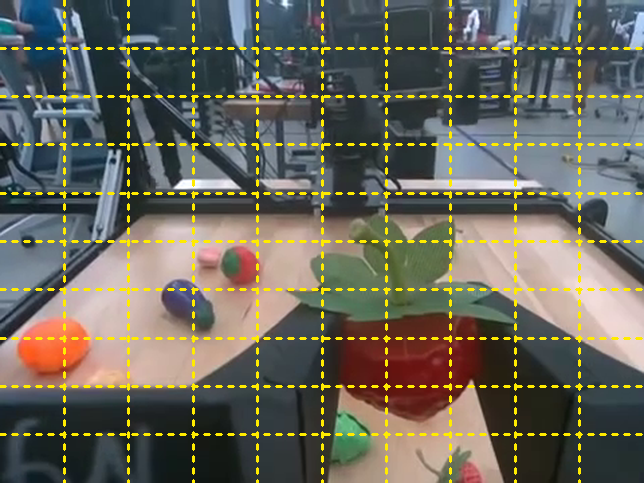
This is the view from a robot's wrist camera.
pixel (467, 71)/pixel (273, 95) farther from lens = pixel (273, 95)
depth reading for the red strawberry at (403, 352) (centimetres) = 8
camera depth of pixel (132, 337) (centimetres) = 45
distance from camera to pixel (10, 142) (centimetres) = 77
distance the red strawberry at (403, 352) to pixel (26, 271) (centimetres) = 263
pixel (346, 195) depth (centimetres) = 74
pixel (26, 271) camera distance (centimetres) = 226
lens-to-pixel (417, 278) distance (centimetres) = 10
